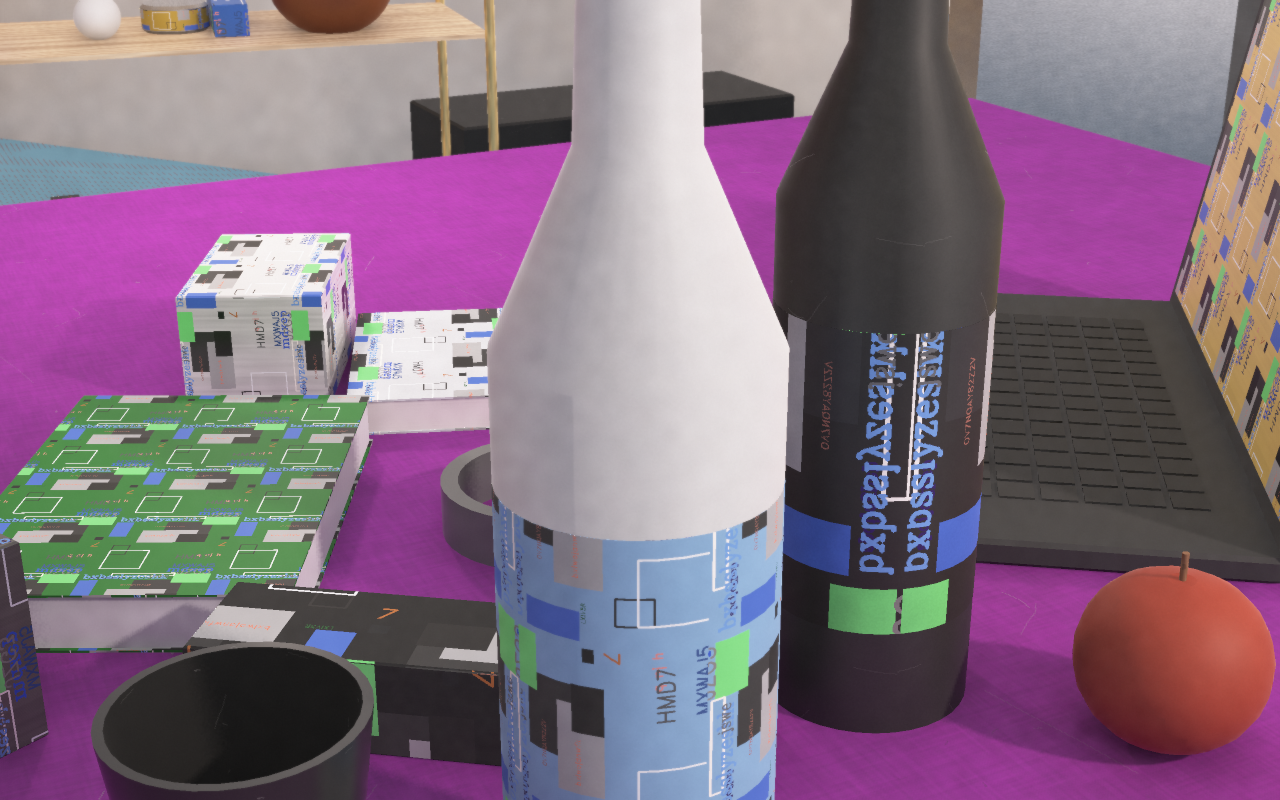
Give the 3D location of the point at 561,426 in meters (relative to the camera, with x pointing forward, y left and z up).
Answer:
(0.390, 0.018, -0.006)

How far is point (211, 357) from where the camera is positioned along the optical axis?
34.04 inches

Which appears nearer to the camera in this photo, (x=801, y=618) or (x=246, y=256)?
(x=801, y=618)

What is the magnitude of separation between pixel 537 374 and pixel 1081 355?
0.591 meters

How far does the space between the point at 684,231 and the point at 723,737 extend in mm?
131

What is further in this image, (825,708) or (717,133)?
(717,133)

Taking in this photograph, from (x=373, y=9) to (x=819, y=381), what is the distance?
167.6cm

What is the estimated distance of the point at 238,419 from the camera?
0.799m

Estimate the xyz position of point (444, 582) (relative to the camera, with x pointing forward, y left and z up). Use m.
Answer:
(0.697, 0.082, -0.077)

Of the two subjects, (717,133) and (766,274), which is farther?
(717,133)

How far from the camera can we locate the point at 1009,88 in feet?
6.062

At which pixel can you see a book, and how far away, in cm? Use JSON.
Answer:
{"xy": [178, 510], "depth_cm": 70.4}

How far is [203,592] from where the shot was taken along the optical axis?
63.6 centimetres

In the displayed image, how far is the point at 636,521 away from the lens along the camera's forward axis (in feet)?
1.294

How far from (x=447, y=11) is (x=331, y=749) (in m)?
1.981

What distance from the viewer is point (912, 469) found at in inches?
21.78

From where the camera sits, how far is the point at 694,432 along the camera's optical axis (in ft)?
1.275

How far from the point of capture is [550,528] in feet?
1.320
